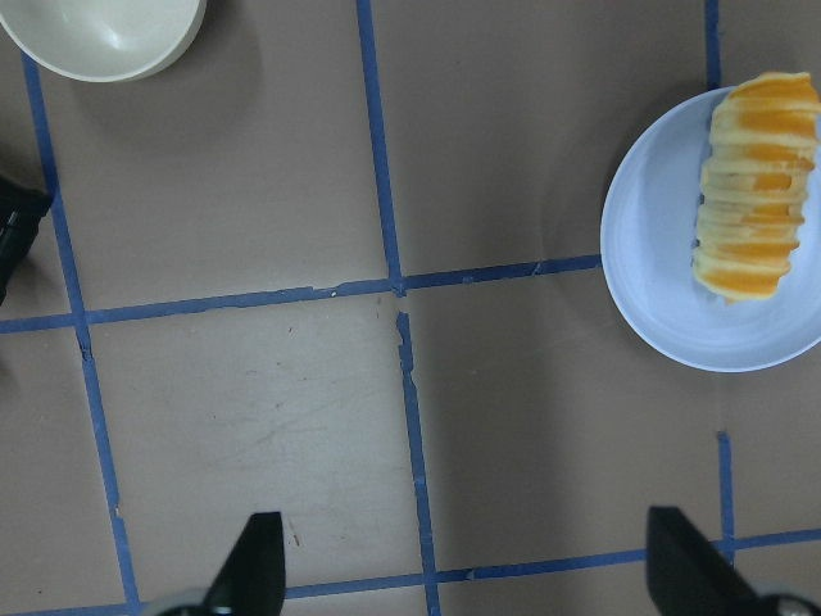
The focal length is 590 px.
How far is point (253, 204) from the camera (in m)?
0.45
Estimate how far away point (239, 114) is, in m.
0.44
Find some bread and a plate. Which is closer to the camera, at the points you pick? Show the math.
Bread: pixel (760, 166), depth ≈ 38.3 cm
Plate: pixel (683, 320), depth ≈ 45.0 cm
Depths: 38.3 < 45.0
Closer: bread
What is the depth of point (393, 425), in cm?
47.4
